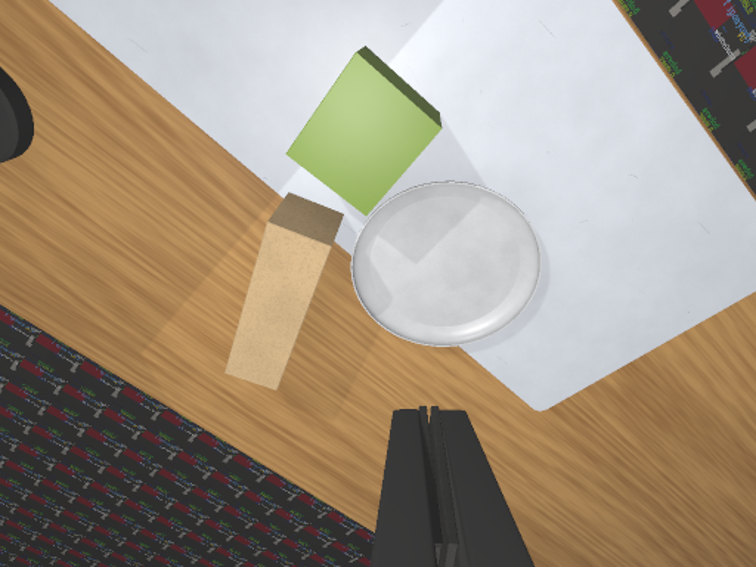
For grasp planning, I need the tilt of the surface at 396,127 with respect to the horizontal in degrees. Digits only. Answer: 0
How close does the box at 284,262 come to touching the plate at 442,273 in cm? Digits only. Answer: 1.7
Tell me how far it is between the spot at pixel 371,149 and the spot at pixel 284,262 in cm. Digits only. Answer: 11.1
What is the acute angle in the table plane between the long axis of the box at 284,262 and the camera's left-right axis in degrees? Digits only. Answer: 69
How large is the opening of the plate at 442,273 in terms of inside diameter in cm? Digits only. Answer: 16.7
